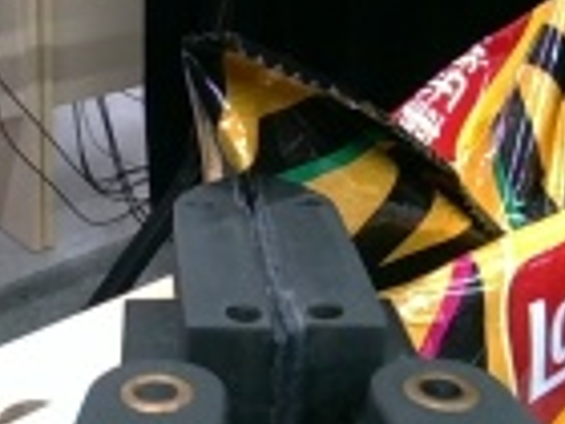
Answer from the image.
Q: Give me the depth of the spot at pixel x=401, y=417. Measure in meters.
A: 0.07
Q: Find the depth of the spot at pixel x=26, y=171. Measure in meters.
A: 1.76
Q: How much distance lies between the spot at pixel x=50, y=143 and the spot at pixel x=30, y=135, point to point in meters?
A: 0.05
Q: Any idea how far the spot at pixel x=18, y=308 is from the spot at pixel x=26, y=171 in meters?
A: 0.30
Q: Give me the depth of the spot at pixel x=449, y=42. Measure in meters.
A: 1.42
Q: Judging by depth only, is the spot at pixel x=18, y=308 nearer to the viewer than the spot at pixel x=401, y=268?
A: No.
